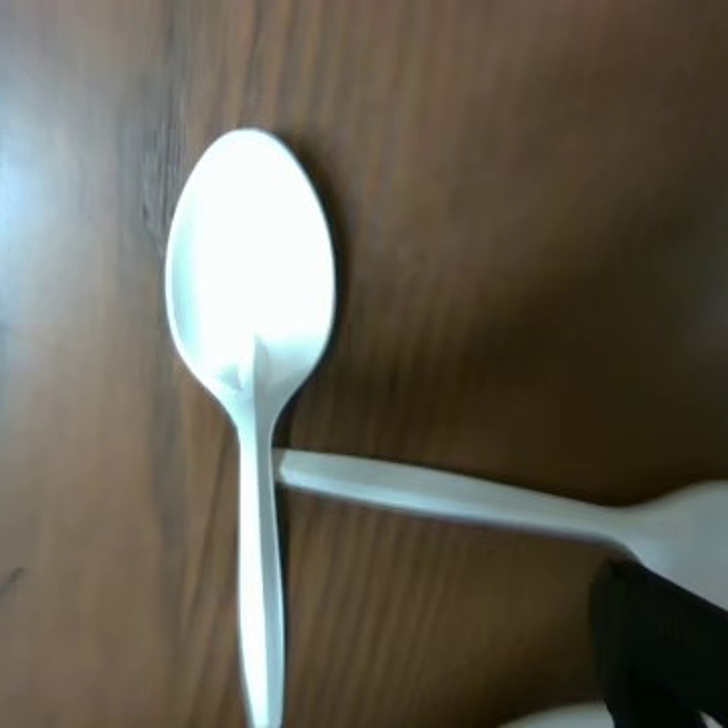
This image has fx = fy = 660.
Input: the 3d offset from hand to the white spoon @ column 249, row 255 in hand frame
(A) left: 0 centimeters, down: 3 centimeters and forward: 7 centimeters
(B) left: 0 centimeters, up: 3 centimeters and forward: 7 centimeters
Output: (B)
